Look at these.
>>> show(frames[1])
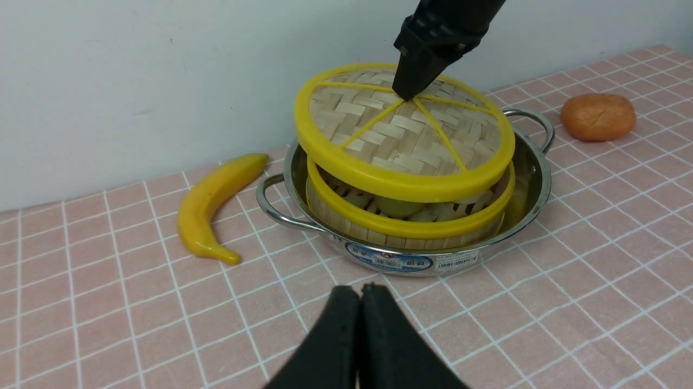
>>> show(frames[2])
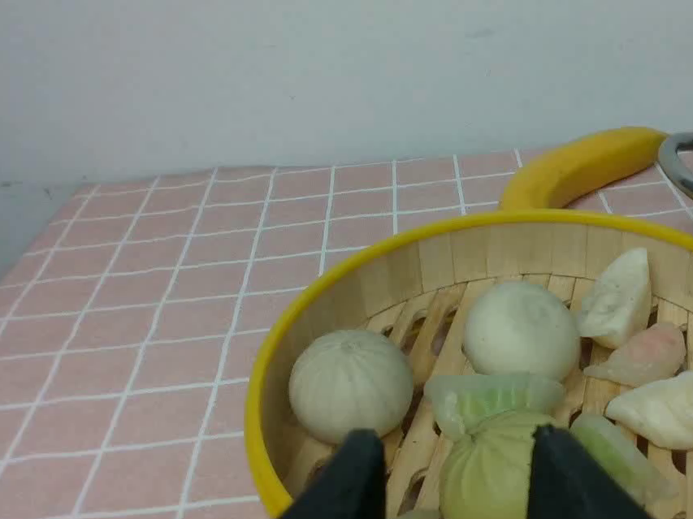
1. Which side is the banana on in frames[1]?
left
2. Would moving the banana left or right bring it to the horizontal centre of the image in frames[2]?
left
